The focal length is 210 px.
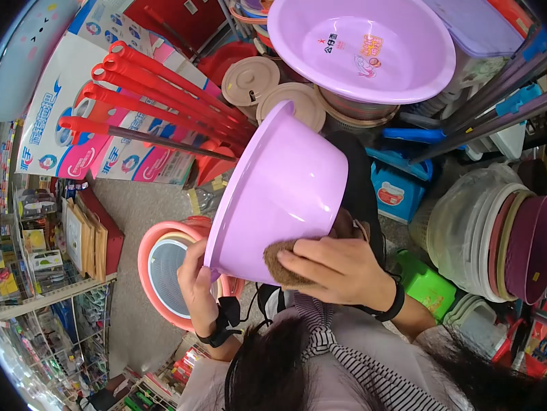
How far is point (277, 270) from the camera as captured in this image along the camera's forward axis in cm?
21.0

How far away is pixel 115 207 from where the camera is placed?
1.083 m

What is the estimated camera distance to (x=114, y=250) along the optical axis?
100.1 cm

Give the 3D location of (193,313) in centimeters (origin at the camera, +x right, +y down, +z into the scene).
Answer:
(-10.5, 14.1, 23.4)

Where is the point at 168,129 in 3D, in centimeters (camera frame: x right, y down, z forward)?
(-35.4, -25.3, 60.7)

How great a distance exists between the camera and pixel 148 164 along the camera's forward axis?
659mm

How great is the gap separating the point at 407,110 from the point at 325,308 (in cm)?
62.8

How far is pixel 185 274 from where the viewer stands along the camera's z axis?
225mm

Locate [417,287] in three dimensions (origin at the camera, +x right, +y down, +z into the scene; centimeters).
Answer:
(47.7, 27.4, 53.4)

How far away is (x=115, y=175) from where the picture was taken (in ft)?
1.810

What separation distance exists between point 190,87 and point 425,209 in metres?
0.834

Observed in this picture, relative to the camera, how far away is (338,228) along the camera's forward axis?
302 mm

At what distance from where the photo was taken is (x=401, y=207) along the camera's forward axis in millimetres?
735

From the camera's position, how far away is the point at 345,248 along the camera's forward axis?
0.195m

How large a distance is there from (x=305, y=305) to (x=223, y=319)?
14.0cm

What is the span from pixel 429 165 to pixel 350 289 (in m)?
0.720

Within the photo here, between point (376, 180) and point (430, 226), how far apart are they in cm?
31.3
